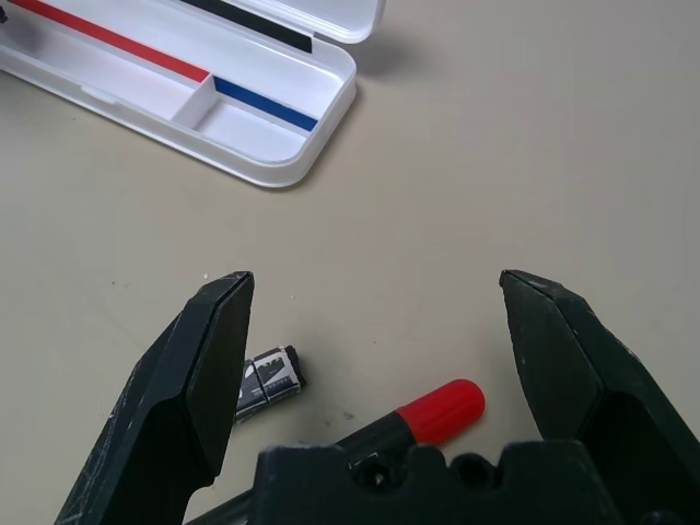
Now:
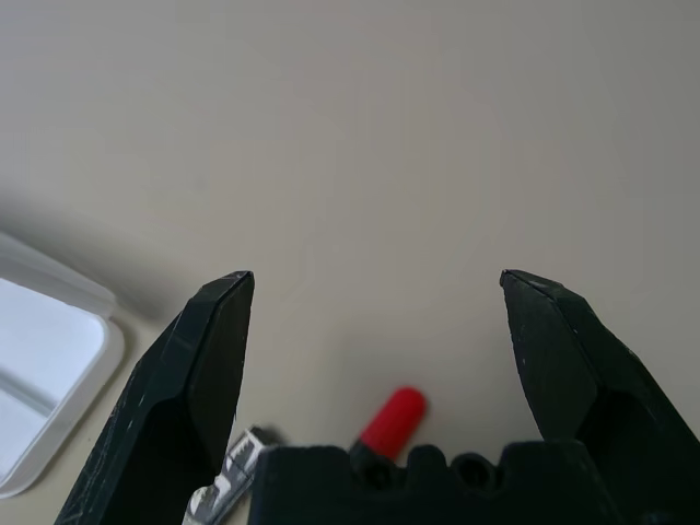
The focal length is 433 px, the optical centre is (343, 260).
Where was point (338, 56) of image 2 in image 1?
[518, 17]
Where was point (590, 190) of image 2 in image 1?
out of view
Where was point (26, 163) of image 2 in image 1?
out of view
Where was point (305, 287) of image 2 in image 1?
[397, 229]
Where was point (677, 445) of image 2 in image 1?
on the gripper
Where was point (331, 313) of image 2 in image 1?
[415, 268]
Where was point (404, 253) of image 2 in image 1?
[517, 241]
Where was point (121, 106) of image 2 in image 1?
out of view
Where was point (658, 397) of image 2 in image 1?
on the gripper
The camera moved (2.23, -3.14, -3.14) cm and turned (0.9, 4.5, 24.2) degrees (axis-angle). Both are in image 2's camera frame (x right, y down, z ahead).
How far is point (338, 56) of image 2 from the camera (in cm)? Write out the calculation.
Match in image 1: (518, 17)
Lens distortion: small
With the camera's turn undone = (518, 17) rotated by (-0.9, -4.5, -24.2) degrees = (370, -12)
Parallax in y = -12 - 56 = -68 px
Pixels from centre = -12 - 260 = -272 px
Depth = (focal length * move down - pixels from centre * move ahead) / parallax = (433 * (-3.14) - (-272) * (-3.14)) / (-68) = (-1359.62 - 854.08) / (-68) = -2213.7 / (-68) = 32.6 cm
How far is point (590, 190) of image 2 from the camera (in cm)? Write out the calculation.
Match in image 1: out of view, so can't triangulate
Estimated depth ≈ 25.2 cm
